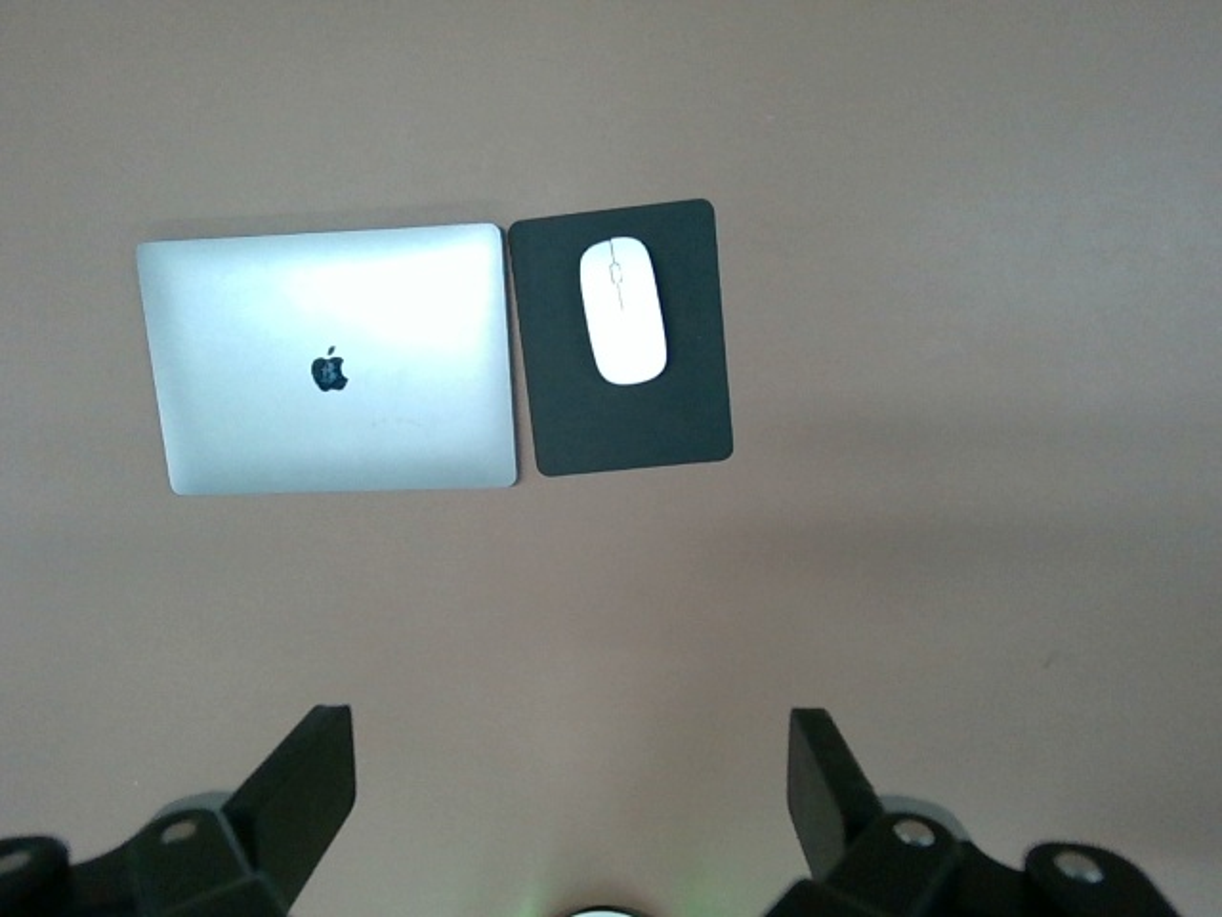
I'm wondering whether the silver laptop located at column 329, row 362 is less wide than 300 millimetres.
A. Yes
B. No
A. Yes
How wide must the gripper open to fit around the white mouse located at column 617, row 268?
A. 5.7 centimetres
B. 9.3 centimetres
A. 5.7 centimetres
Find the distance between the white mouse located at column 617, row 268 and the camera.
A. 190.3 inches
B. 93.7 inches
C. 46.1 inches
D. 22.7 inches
D. 22.7 inches
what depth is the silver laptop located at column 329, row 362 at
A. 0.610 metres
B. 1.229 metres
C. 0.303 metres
A. 0.610 metres
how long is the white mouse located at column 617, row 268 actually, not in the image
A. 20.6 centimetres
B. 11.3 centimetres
B. 11.3 centimetres
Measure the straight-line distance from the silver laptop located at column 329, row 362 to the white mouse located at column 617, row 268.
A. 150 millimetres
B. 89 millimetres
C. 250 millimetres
C. 250 millimetres
